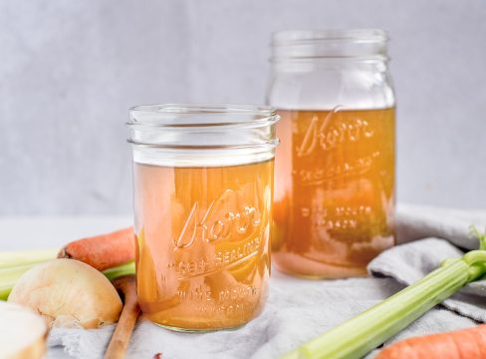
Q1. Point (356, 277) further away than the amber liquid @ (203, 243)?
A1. Yes

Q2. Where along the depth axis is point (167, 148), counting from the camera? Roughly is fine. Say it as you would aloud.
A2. Sixty-five centimetres

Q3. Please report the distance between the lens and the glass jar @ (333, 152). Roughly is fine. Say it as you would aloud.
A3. Seventy-five centimetres

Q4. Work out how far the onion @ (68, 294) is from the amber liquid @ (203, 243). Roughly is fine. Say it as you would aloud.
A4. Nine centimetres

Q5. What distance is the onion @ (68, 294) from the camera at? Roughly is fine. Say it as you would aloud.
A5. Sixty-seven centimetres

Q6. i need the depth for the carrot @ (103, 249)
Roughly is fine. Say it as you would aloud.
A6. Seventy-four centimetres

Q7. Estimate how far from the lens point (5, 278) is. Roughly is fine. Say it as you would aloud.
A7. Seventy-two centimetres

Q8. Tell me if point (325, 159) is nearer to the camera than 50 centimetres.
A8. No

